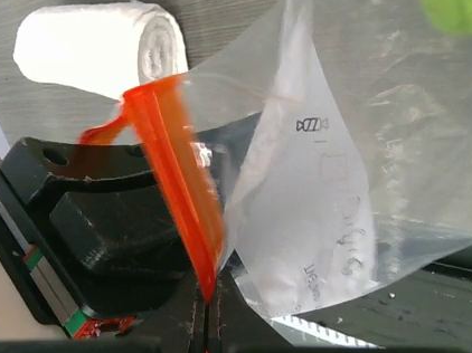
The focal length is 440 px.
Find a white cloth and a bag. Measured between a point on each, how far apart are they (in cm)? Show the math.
White cloth: pixel (103, 49), depth: about 37.3 cm
Bag: pixel (379, 139), depth: about 30.4 cm
Gap in the image plane: about 22.9 cm
Depth gap = 37.3 - 30.4 = 6.9 cm
Total distance = sqrt(gap in the image plane^2 + depth gap^2) = sqrt(22.9^2 + 6.9^2) = 23.9 cm
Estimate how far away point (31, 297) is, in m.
0.11
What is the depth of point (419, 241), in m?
0.34
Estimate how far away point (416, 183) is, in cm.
31.3
